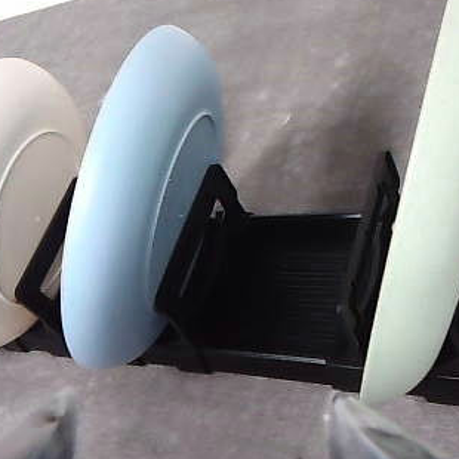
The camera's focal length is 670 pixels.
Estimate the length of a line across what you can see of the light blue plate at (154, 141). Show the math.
Physical size ≈ 18.2 cm
Edges: (82, 365), (192, 38)
Size in the image = √((192 - 82)² + (365 - 38)²) = 345 px
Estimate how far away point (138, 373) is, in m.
0.458
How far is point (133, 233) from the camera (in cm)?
31.5
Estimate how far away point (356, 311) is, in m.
0.332
